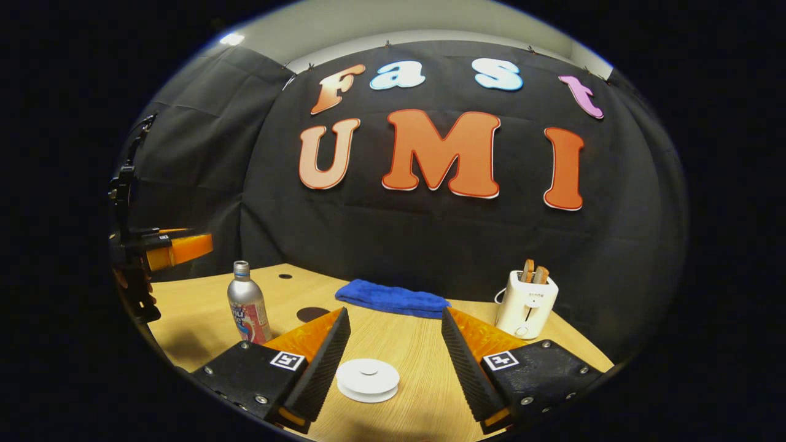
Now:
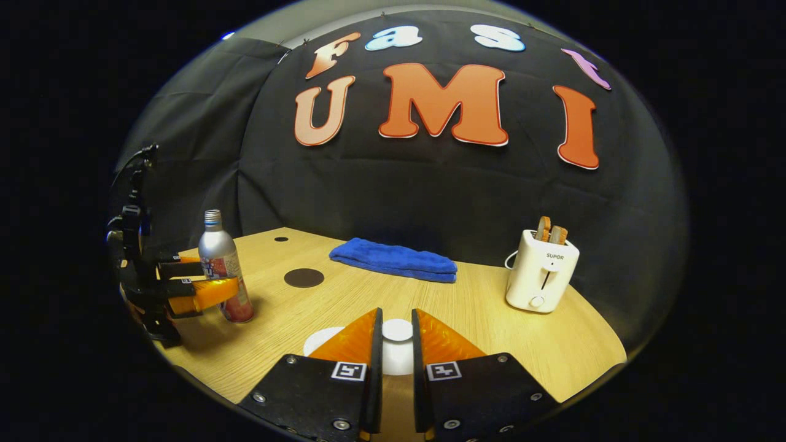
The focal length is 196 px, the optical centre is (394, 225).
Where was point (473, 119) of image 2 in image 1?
[468, 172]
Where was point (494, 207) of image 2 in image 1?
[485, 251]
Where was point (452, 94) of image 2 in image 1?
[450, 146]
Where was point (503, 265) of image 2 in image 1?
[493, 300]
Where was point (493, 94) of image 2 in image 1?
[488, 145]
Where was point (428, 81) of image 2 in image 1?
[430, 132]
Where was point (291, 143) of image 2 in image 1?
[296, 183]
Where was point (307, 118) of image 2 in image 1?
[312, 159]
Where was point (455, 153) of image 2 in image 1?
[450, 204]
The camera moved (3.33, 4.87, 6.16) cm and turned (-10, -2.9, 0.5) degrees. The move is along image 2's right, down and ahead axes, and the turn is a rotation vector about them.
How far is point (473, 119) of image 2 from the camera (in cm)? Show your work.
In image 1: (468, 172)
Lens distortion: too large to triangulate
Depth by eye ~ 41.7 cm
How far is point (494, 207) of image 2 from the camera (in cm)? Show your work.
In image 1: (485, 251)
Lens distortion: too large to triangulate
Depth by eye ~ 48.8 cm
